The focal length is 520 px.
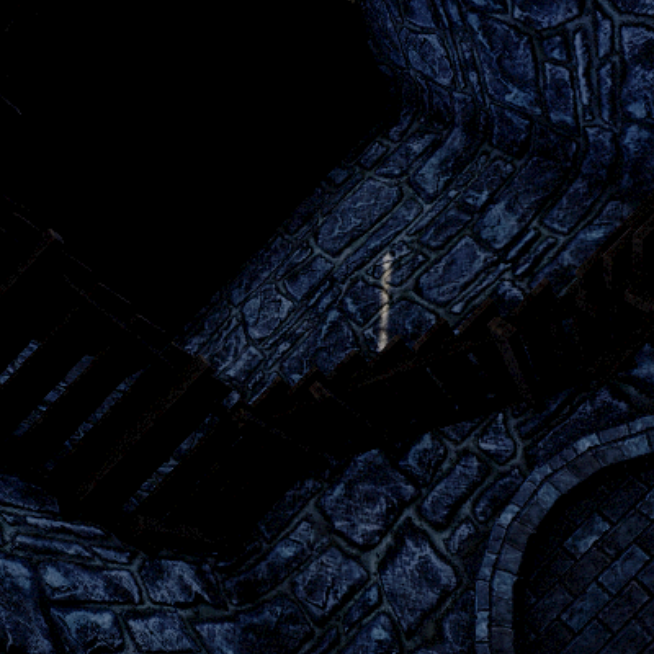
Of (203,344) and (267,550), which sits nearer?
(267,550)

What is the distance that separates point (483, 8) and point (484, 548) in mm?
5127

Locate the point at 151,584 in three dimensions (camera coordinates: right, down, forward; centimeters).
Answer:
(-156, 228, 448)

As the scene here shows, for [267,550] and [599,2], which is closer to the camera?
[599,2]

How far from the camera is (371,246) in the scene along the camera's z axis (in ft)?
22.9

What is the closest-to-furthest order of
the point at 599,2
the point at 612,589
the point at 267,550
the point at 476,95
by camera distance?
1. the point at 599,2
2. the point at 612,589
3. the point at 267,550
4. the point at 476,95

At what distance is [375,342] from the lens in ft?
20.6

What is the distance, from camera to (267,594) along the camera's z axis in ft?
17.6

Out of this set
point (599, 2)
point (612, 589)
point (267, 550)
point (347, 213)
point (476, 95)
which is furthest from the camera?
point (347, 213)

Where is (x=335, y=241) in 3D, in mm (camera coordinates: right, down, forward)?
(109, -1178, 7335)

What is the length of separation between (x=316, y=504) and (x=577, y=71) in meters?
4.97

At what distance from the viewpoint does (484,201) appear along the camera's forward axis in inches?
255

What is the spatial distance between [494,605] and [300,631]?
1.93 metres

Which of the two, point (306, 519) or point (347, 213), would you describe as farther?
point (347, 213)

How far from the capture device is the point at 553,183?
612 cm

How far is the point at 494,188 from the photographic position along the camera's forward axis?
6512mm

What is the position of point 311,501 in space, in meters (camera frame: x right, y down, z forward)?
(-0.18, 1.93, 5.70)

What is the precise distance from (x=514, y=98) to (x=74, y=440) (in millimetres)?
6087

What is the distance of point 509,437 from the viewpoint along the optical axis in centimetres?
508

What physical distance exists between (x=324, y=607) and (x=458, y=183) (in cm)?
519

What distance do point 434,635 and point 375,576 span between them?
72cm

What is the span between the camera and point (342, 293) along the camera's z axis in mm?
6851

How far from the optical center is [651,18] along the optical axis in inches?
160
